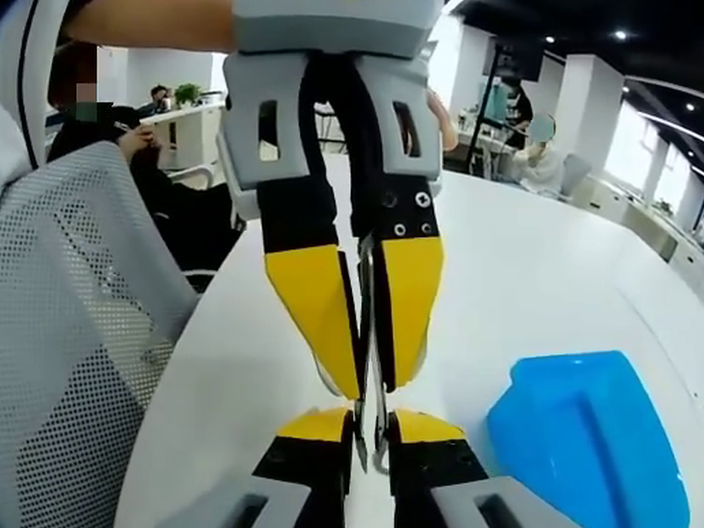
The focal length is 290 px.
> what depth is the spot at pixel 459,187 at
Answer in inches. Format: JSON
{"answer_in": 22.9}
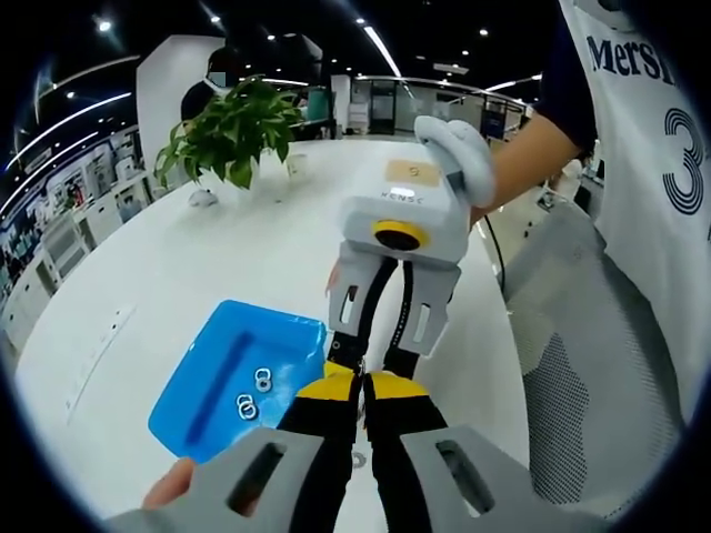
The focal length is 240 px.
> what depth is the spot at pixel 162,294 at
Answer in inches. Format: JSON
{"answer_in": 11.5}
